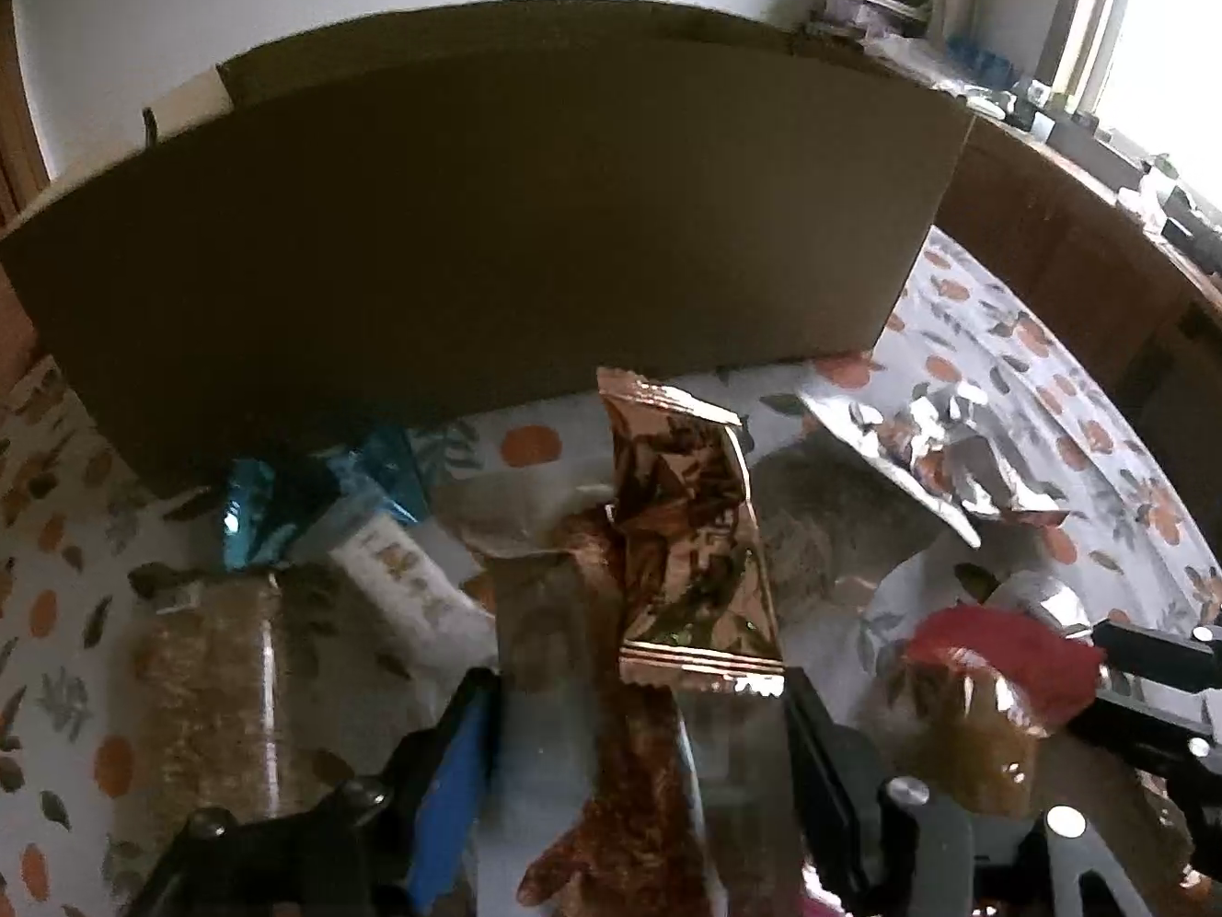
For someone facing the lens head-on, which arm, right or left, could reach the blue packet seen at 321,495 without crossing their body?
Right

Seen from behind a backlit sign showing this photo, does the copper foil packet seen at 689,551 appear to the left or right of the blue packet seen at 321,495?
Left

